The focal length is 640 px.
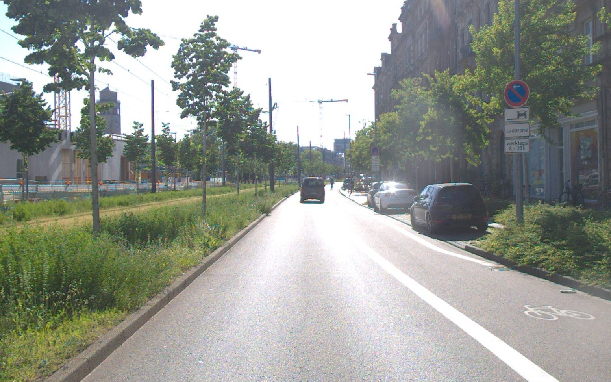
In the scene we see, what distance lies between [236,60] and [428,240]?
7670mm

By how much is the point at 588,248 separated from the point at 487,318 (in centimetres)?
385

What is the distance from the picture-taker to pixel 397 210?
3048 cm

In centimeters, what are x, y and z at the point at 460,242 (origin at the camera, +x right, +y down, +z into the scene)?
(390, 124, 1590)

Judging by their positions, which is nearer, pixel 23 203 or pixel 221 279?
pixel 221 279

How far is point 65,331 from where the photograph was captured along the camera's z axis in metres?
6.22

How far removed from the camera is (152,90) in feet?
179

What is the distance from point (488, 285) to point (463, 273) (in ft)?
3.98

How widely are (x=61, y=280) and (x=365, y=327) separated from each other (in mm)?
3555

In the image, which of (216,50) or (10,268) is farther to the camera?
(216,50)

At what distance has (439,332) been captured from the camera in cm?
662

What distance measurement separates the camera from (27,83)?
29745 millimetres

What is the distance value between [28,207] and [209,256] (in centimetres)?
1706

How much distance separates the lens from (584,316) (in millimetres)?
7366

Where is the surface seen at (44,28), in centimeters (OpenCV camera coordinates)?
(-361, -213, 885)

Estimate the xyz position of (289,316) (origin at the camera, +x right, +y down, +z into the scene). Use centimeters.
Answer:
(-18, 137, 734)

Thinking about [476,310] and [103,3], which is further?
[103,3]

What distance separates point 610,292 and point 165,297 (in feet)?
19.7

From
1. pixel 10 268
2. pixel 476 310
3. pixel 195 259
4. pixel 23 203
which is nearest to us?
pixel 10 268

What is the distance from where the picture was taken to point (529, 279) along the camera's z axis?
10.2 m

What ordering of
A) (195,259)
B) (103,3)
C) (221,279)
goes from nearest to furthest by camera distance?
(103,3) → (221,279) → (195,259)

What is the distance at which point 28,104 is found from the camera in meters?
29.7

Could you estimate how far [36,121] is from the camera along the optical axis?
29.5 metres
